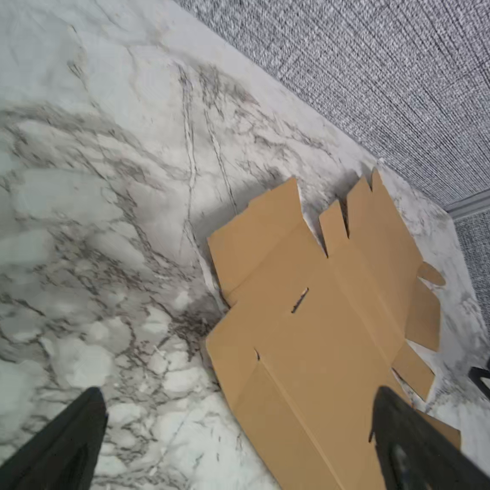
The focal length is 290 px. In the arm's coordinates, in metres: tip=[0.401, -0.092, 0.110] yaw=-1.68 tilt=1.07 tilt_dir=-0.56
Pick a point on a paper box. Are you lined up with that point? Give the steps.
Paper box: pixel (325, 332)
Where the gripper would land if lowered vertically: (130, 393)
Offset right in the picture ≈ 0.187 m
Offset up in the picture ≈ 0.048 m
Picture right, in the arm's axes = (cos(yaw), sin(yaw)) = (cos(-1.68), sin(-1.68)) = (-0.109, -0.994)
Picture up, in the arm's axes = (-sin(yaw), cos(yaw)) = (0.994, -0.109)
Move = offset right × picture right + offset up × picture up = 0.187 × (-0.109, -0.994) + 0.048 × (0.994, -0.109) = (0.027, -0.191) m
New position = tip + move = (0.401, -0.092) + (0.027, -0.191) = (0.428, -0.283) m
Length of the move = √(0.027² + (-0.191)²) = 0.193 m
Lined up (within 0.02 m)? 0.193 ≥ 0.02, so no
